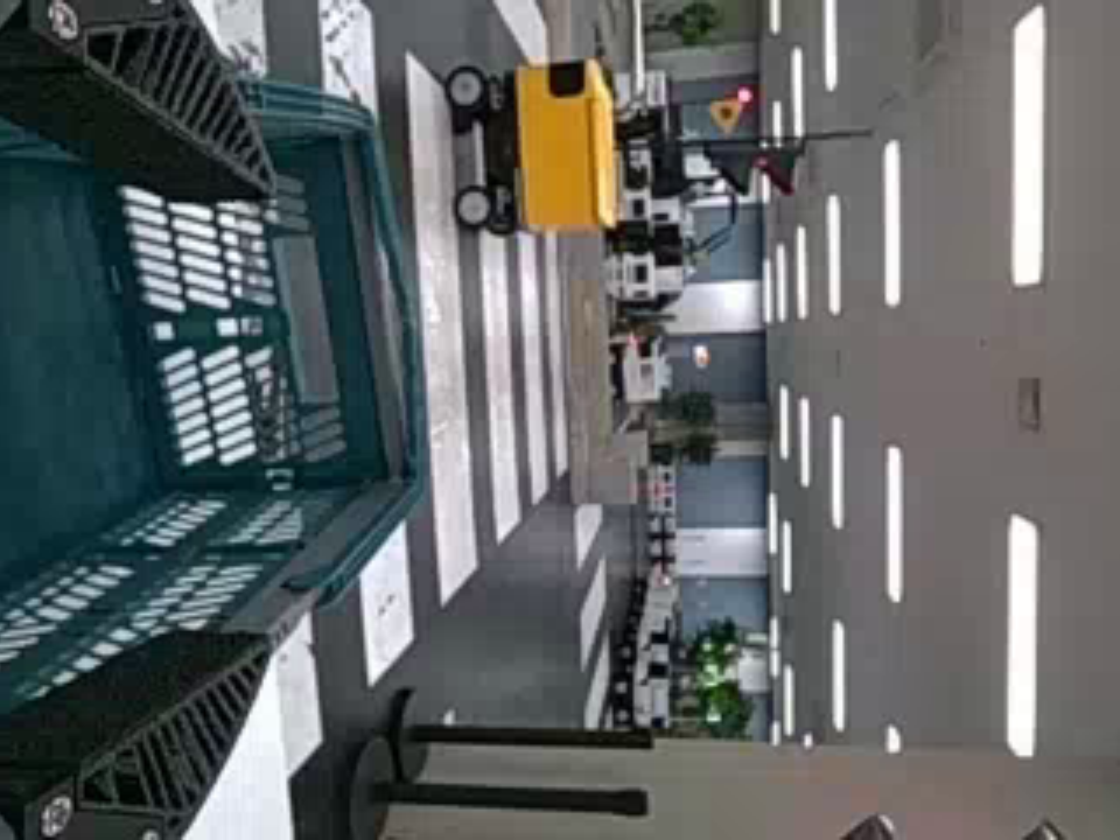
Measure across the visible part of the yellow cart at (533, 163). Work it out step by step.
Real size ~ 69.4 cm
Opposite edges: (528, 67), (537, 228)
Size in pixels = sqrt((537 - 528)**2 + (228 - 67)**2) = 161 px
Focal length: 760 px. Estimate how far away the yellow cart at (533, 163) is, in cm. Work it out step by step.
Depth = focal length * real size / size in pixels = 760 * 69.4 / 161 = 327.6 cm
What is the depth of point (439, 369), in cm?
320.8
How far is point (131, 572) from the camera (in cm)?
33.8
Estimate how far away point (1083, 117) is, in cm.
311.4
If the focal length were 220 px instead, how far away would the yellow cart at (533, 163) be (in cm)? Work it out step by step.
Depth = focal length * real size / size in pixels = 220 * 69.4 / 161 = 94.8 cm
